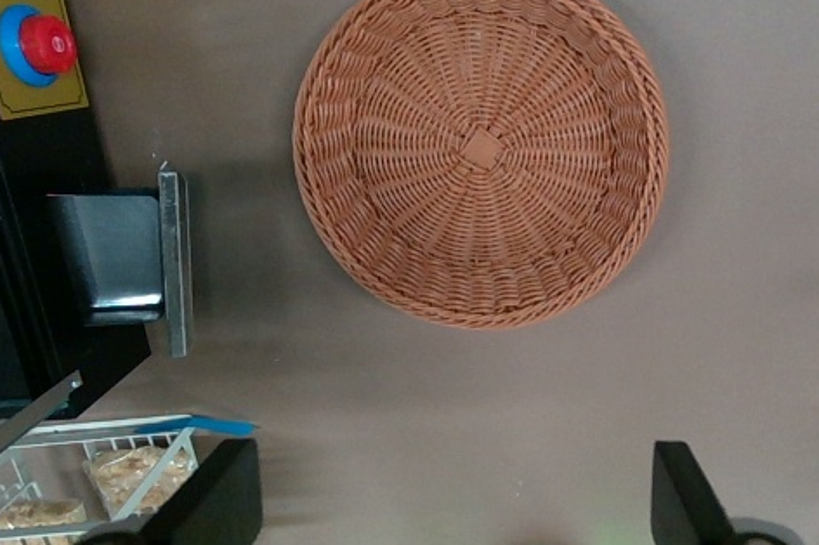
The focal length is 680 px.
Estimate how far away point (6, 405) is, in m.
0.489
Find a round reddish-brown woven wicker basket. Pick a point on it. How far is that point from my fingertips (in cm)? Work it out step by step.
Where the fingertips would meet: at (461, 452), depth ≈ 16.3 cm
Round reddish-brown woven wicker basket: at (481, 131), depth ≈ 55.8 cm
Forward = object depth - fingertip depth = 55.8 - 16.3 = 39.5 cm
Right of the fingertips ≈ -1.3 cm
Down from the fingertips ≈ -13.9 cm
Straight-line distance = sqrt(forward^2 + right^2 + down^2) = sqrt(39.5^2 + (-1.3)^2 + (-13.9)^2) = 41.9 cm
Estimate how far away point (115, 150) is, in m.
0.588
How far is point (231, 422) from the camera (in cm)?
67.3
